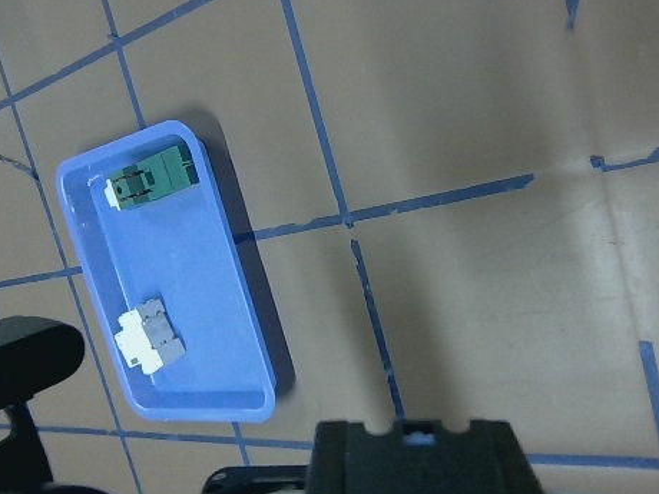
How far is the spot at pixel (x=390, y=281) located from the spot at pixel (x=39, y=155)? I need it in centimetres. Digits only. 53.2
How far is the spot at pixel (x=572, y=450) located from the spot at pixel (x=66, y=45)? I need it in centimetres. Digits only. 69.3
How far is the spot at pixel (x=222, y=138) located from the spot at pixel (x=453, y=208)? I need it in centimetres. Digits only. 26.3
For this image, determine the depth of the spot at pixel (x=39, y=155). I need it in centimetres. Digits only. 88.3
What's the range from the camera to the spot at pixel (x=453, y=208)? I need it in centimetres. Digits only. 55.4
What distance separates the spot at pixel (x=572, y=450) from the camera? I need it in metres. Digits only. 0.554
